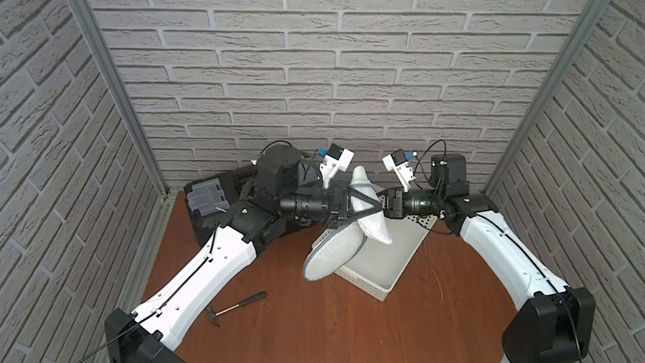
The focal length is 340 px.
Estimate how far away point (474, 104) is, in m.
1.010
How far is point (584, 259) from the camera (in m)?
0.830
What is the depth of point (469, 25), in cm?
84.0
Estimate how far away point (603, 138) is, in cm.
78.2
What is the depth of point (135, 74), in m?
0.938
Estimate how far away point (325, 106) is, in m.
1.012
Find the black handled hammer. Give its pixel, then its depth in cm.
(211, 312), 92.7 cm
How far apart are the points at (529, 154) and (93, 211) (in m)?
1.253
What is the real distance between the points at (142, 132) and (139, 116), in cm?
4.8
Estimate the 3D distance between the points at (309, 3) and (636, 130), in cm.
75.1
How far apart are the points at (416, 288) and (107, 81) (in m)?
1.029
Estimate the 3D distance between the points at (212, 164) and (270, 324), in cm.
59.1
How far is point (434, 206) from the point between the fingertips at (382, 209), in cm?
12.9
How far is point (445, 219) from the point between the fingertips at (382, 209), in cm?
12.9
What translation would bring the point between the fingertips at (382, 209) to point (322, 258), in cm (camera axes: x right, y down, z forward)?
-10.5, 9.1, 4.2
